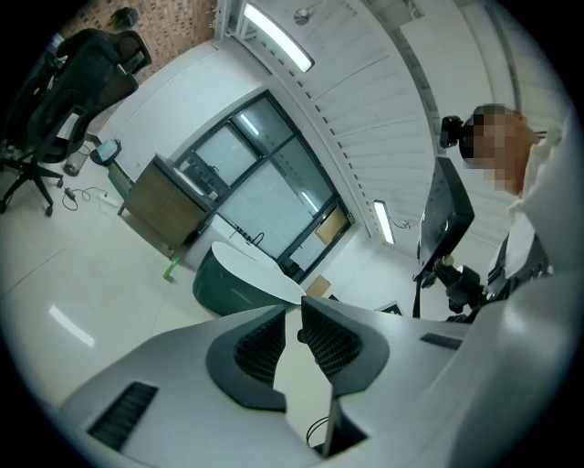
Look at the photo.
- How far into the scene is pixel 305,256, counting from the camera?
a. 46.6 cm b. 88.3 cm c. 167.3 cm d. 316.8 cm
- d. 316.8 cm
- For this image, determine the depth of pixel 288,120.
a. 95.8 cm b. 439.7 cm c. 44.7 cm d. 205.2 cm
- d. 205.2 cm
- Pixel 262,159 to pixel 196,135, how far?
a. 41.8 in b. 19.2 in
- a. 41.8 in
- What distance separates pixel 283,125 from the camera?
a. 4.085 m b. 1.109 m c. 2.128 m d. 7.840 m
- c. 2.128 m
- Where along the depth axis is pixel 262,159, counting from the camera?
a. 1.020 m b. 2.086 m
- b. 2.086 m
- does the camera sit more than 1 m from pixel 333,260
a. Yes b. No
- a. Yes
